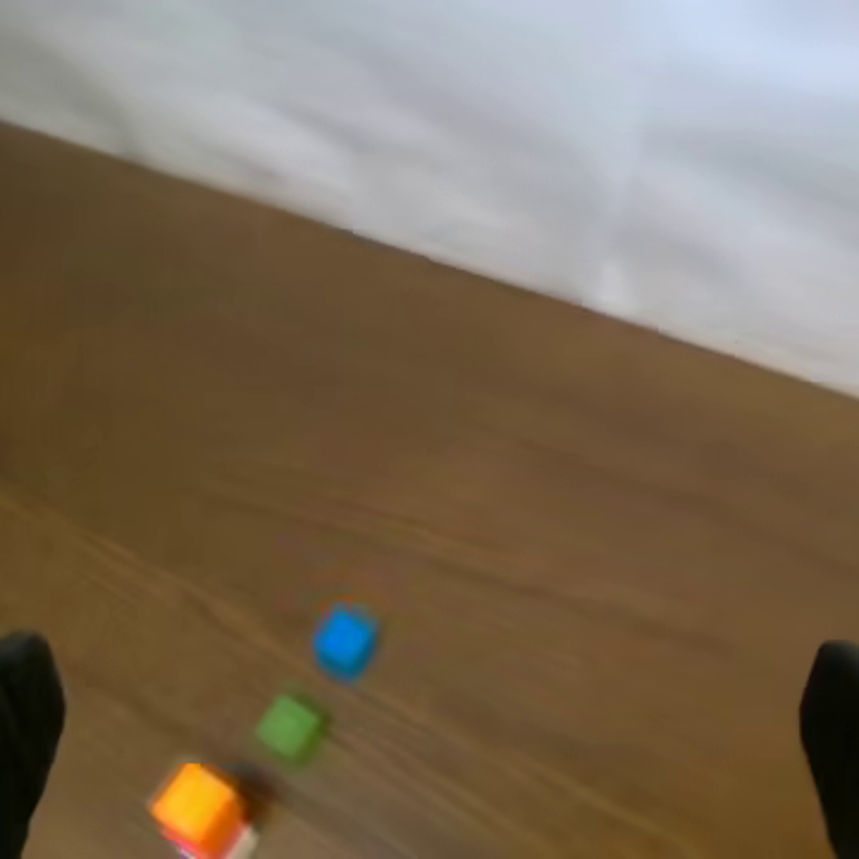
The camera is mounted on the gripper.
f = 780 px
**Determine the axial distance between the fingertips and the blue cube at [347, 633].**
27.3 centimeters from the fingertips.

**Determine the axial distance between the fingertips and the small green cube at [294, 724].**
21.7 centimeters from the fingertips.

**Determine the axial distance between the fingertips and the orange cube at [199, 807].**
14.9 centimeters from the fingertips.

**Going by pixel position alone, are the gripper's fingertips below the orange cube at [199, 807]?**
No.

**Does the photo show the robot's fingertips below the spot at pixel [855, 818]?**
No.

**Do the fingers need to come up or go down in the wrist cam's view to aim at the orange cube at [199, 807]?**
The answer is down.

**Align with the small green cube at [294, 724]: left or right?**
Looks like left.

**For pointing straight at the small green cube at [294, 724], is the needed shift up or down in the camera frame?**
Shift down.

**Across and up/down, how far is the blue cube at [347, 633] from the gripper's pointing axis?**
The gripper should go 5.1 centimeters left and 24.3 centimeters down.

